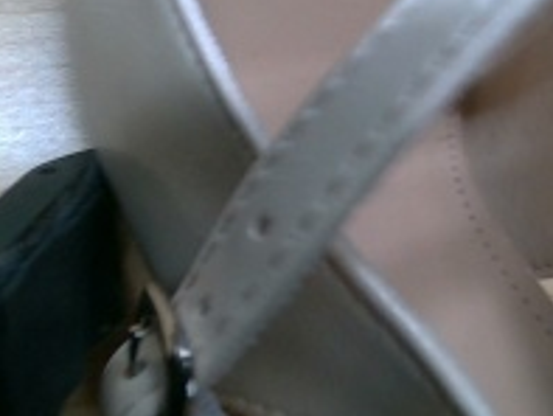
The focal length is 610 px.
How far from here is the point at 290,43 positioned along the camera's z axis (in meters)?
0.102

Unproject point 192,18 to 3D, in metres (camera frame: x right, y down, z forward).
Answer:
(-0.009, -0.021, 0.066)

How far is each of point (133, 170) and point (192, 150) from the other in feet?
0.043

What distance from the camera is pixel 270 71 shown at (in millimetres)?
100

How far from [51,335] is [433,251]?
0.202 feet

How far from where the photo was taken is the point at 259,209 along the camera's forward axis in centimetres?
6.1

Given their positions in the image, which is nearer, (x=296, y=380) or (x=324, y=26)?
(x=296, y=380)

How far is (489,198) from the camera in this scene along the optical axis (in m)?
0.104

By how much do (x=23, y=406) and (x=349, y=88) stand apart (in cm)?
4.7

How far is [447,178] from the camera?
4.16 inches

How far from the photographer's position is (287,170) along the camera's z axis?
6.0cm

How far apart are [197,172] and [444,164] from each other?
5.3cm

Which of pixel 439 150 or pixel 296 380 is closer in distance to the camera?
pixel 296 380

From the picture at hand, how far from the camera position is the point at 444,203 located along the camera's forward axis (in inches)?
4.13

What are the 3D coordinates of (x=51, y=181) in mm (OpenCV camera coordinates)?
(-29, -4, 79)

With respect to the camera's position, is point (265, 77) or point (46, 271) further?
point (265, 77)

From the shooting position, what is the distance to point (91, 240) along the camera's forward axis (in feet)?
0.256

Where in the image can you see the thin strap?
[433, 35]
